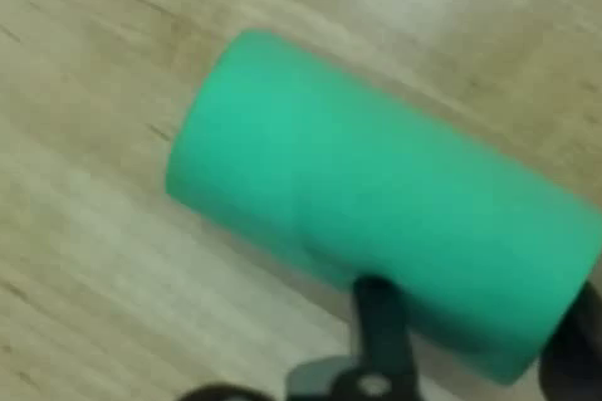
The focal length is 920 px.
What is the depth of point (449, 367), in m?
0.20
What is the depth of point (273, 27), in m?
0.19
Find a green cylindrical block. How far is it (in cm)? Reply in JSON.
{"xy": [347, 182], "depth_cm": 16.1}
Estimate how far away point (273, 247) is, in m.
0.17
